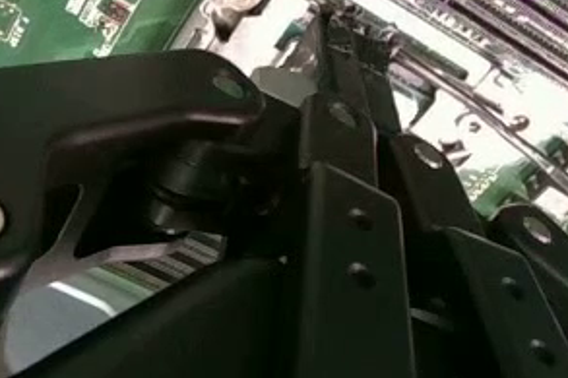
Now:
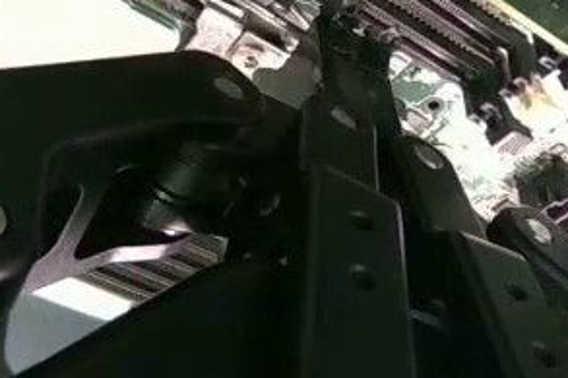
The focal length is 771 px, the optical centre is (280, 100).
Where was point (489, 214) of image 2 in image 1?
out of view
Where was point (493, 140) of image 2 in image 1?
out of view
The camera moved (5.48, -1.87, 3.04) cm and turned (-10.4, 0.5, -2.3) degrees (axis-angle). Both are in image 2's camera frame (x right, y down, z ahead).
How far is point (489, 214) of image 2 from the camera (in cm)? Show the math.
Same point in image 1: out of view, so can't triangulate
Depth ≈ 20.6 cm
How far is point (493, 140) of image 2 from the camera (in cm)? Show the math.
Same point in image 1: out of view, so can't triangulate
Depth ≈ 16.2 cm
